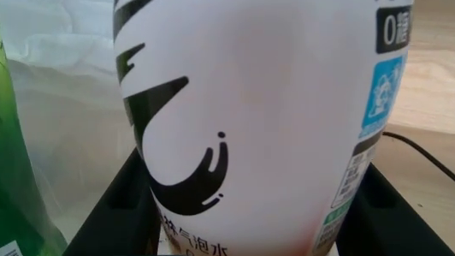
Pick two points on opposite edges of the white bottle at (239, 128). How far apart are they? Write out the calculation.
Real size ≈ 5.8 cm
Opposite edges: (133, 128), (383, 128)
Size in the image = 383 − 133 = 250 px
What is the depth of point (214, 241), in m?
0.072
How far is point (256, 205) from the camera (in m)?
0.064
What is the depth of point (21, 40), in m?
0.130
